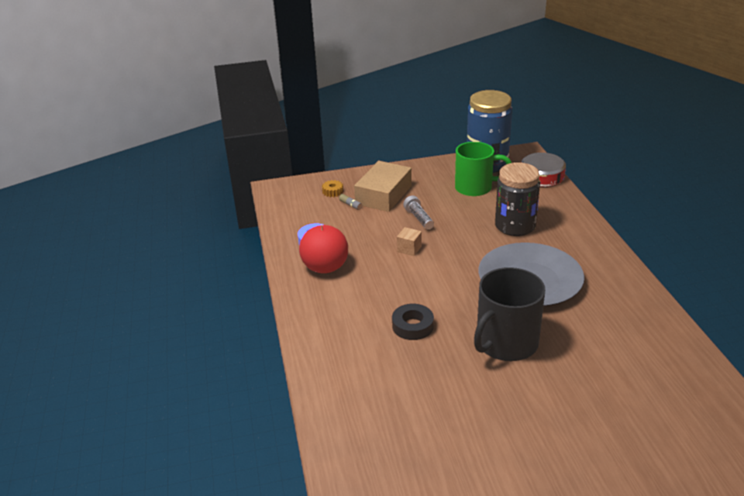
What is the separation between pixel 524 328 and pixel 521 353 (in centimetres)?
4.8

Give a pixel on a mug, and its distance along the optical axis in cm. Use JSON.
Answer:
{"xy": [475, 170], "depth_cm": 143.3}

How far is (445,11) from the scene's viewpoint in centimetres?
443.9

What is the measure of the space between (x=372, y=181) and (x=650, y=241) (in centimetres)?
178.6

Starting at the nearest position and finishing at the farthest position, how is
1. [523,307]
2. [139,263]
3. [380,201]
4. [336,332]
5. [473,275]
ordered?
[523,307], [336,332], [473,275], [380,201], [139,263]

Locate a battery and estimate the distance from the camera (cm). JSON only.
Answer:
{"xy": [350, 201], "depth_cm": 144.2}

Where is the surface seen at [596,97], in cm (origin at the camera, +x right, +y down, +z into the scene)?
(115.4, -77.6, 394.1)

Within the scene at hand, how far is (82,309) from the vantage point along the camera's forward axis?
267.3cm

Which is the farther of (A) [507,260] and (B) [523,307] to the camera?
(A) [507,260]

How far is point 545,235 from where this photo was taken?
1.349 metres

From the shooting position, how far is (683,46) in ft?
13.829

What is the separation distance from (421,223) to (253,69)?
2.193m

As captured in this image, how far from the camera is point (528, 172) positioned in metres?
1.307

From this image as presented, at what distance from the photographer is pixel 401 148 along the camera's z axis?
3562 mm

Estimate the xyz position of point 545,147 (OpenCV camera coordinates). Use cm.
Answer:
(79.5, -46.1, 351.7)

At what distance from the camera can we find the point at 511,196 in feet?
4.268

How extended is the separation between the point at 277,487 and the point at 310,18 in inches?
69.70

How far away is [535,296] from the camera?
43.61 inches

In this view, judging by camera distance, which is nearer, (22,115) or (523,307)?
(523,307)
